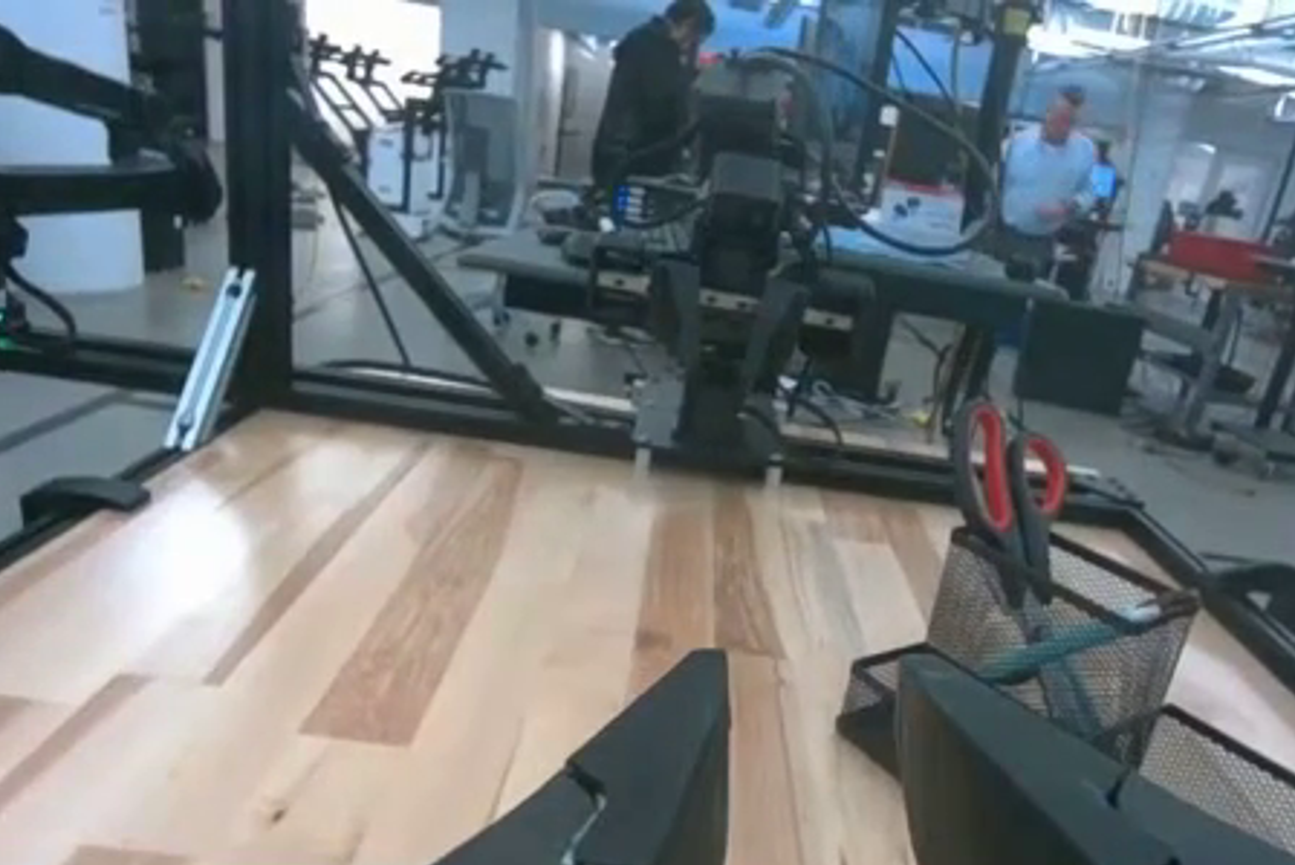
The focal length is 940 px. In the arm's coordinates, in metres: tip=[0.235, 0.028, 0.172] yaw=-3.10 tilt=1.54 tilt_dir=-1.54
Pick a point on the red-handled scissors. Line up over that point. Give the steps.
Red-handled scissors: at (1007, 510)
Spot straight below the gripper: below the image
Offset right in the image ≈ 0.138 m
Offset up in the image ≈ 0.310 m
Image right, in the arm's axes = (cos(yaw), sin(yaw)) = (cos(-3.10), sin(-3.10)) = (-0.999, -0.042)
Image up, in the arm's axes = (-sin(yaw), cos(yaw)) = (0.042, -0.999)
Move = offset right × image right + offset up × image up = 0.138 × (-0.999, -0.042) + 0.310 × (0.042, -0.999) = (-0.125, -0.315) m
Goal = tip + move = (0.235, 0.028) + (-0.125, -0.315) = (0.110, -0.287) m
Distance to move = √((-0.125)² + (-0.315)²) = 0.339 m
Lined up before moving (within 0.02 m)? 0.339 ≥ 0.02, so no
